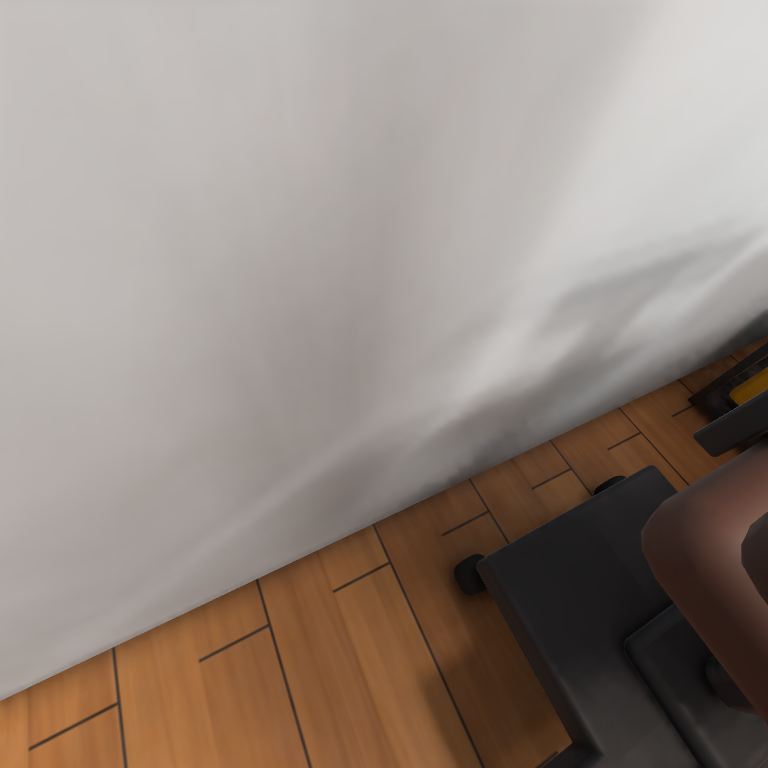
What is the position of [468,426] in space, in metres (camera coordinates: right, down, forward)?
(0.123, 0.062, 0.571)

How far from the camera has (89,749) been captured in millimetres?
583

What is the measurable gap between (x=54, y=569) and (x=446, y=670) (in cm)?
61.8

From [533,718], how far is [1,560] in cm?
77.6

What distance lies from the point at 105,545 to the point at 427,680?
1.898ft

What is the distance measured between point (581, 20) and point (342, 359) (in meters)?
0.221

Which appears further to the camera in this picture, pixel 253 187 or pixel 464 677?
pixel 464 677

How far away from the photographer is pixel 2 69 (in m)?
0.109

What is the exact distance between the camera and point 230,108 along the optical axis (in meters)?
0.140

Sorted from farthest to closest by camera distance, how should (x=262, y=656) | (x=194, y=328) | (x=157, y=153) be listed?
(x=262, y=656) → (x=194, y=328) → (x=157, y=153)

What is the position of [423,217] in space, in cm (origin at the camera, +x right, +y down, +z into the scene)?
(2.2, -9.4, 22.0)

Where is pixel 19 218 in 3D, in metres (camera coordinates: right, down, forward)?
(-0.128, -0.058, 0.138)

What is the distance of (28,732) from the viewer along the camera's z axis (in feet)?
1.924

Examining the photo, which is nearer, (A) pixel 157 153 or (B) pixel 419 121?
(A) pixel 157 153

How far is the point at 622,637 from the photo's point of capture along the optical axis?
0.584 meters

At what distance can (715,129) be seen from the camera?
277 mm

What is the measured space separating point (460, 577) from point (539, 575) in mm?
152

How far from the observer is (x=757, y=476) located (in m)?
0.312

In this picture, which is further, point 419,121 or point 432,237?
point 432,237

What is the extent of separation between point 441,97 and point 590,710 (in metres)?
0.720

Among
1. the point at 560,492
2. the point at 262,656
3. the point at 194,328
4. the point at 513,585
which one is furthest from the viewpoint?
the point at 560,492

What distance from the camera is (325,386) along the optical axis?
0.313 meters

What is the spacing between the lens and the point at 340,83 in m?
0.149
